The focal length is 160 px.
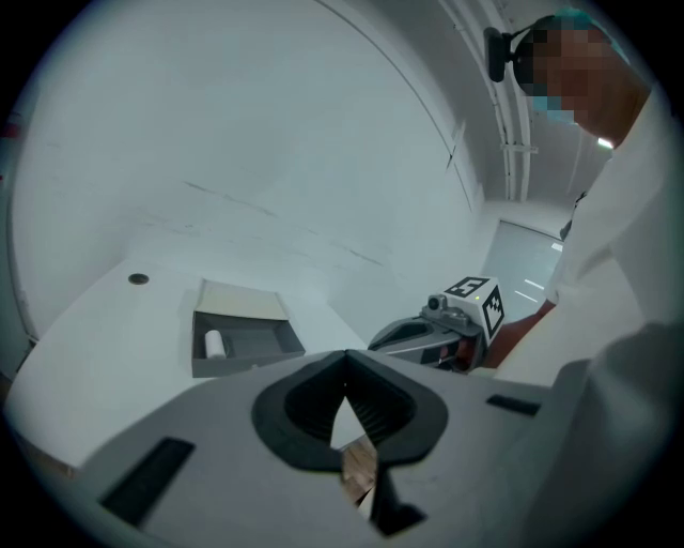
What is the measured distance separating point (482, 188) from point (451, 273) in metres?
1.198

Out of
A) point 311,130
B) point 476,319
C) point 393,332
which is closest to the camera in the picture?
point 476,319

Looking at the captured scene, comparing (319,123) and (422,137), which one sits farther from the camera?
(422,137)

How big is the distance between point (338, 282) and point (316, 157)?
564 mm

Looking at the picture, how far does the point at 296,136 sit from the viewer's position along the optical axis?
45.7cm

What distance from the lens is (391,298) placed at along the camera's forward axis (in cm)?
115.2

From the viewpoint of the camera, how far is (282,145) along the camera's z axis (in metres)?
0.449

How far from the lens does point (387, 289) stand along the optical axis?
42.36 inches

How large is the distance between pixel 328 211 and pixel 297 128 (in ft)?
1.100

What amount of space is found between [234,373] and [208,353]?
0.059m

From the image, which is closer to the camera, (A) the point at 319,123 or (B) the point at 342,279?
(A) the point at 319,123

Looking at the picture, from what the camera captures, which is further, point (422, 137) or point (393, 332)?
point (422, 137)

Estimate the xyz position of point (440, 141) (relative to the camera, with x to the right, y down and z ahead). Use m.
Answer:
(0.680, -0.911, 0.834)

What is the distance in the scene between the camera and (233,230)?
479 mm

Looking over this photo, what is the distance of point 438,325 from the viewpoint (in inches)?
7.18

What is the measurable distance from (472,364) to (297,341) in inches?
13.61

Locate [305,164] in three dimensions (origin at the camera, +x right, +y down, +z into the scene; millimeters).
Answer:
(-138, -397, 517)

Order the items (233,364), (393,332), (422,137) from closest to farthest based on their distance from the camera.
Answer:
(393,332), (233,364), (422,137)

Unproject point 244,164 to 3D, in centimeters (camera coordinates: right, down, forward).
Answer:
(-31.9, -35.1, 41.5)

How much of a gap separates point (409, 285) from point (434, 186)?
2.480ft

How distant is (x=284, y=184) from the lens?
0.512m

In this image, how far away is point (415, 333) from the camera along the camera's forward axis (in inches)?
7.93

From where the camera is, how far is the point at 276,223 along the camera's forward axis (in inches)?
21.68
